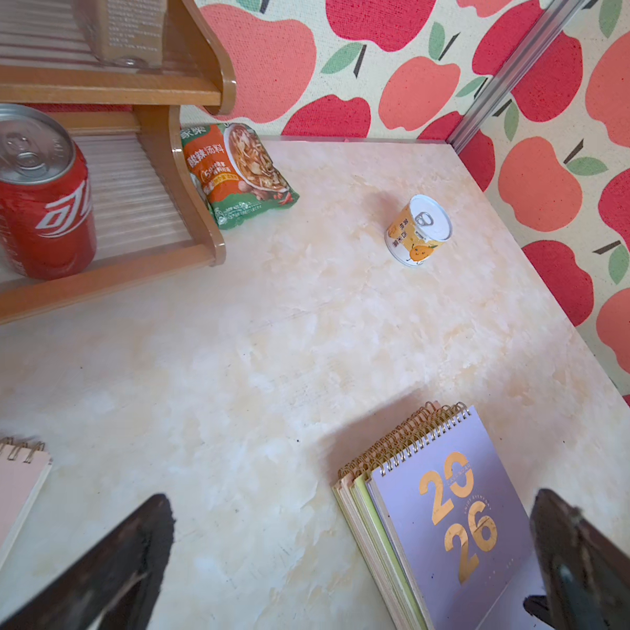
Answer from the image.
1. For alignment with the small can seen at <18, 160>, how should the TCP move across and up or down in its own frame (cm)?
Left 19.0 cm, then up 6.7 cm.
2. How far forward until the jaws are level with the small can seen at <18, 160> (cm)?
15.6 cm.
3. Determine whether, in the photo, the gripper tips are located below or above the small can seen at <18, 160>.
Below.
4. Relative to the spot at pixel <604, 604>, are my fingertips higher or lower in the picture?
Higher.
